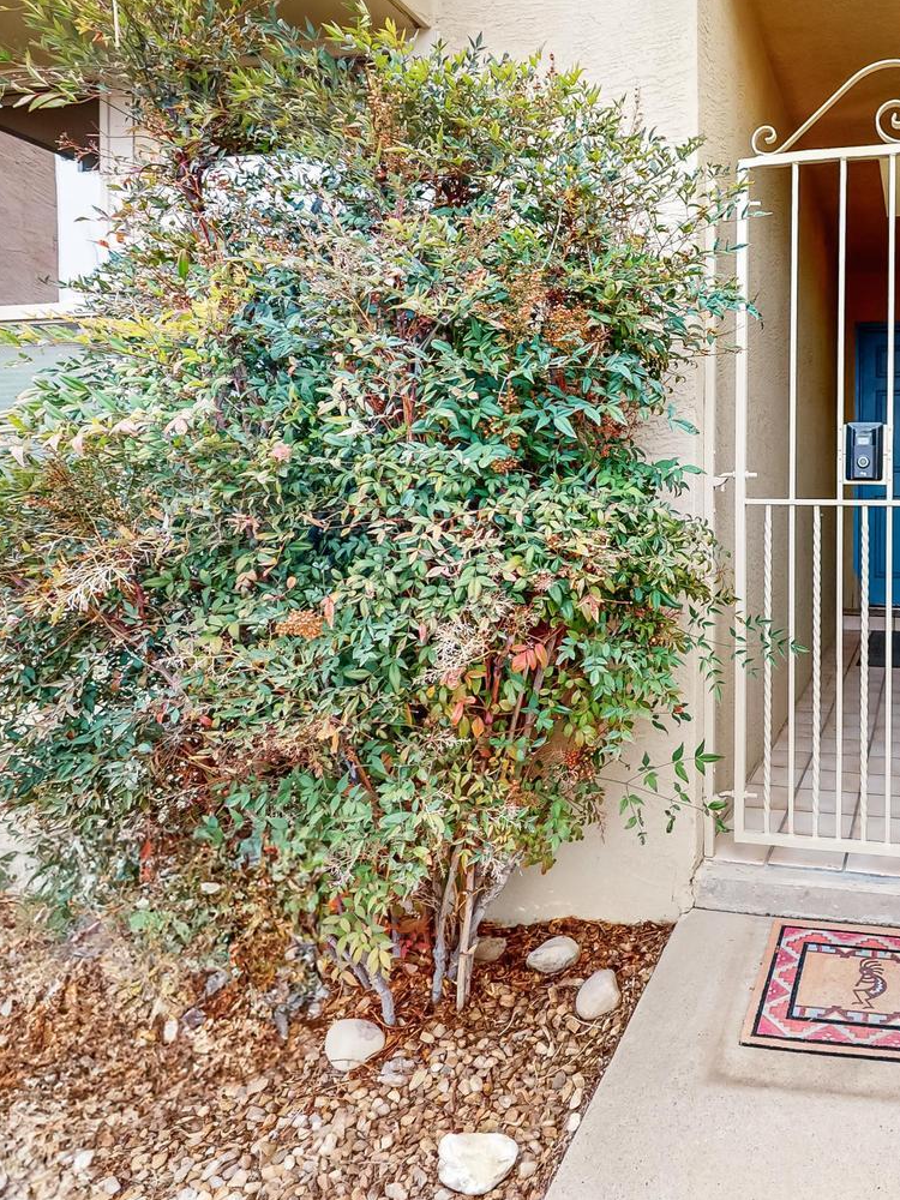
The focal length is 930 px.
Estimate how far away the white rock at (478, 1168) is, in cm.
206.6
